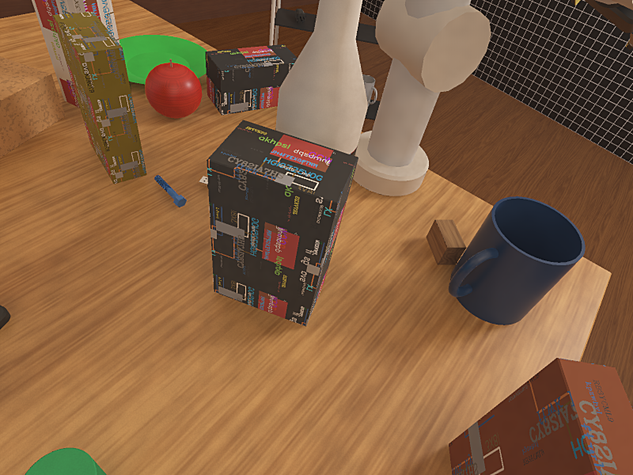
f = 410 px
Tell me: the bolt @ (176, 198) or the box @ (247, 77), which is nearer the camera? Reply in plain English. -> Should be the bolt.
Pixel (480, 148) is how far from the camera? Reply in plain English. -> Depth: 2350 mm.
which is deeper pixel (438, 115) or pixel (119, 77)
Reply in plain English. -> Pixel (438, 115) sits farther back.
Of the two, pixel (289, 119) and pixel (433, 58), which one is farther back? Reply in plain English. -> Probably pixel (433, 58).
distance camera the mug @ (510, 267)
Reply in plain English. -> Depth: 393 mm.
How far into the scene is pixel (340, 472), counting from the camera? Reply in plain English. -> Roughly 330 mm from the viewpoint.
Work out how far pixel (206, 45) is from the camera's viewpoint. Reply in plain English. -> Its depth is about 785 mm.
